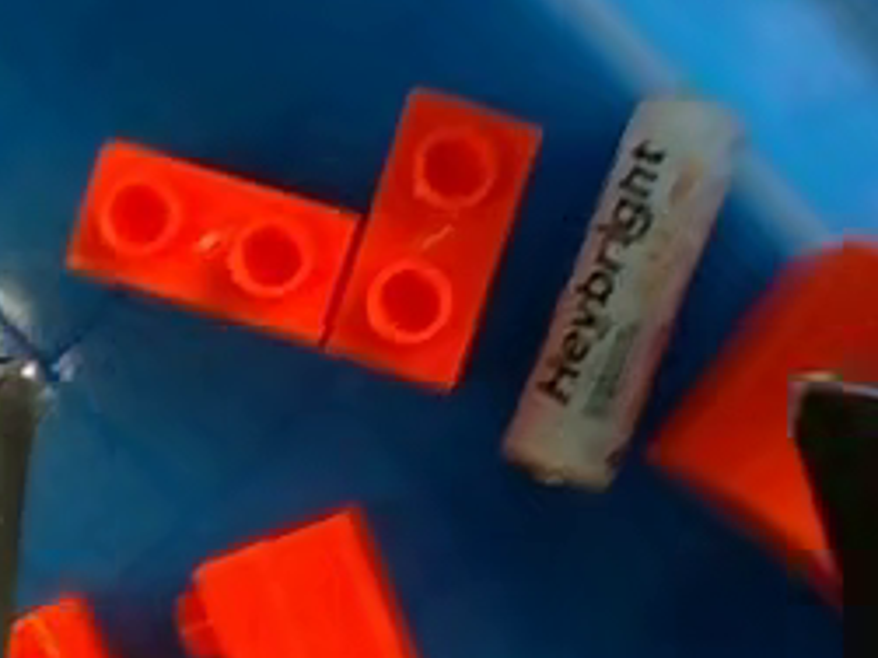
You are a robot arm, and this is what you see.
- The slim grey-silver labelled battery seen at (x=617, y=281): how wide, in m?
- 0.013 m.
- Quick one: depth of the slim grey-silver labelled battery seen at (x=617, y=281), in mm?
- 161 mm.
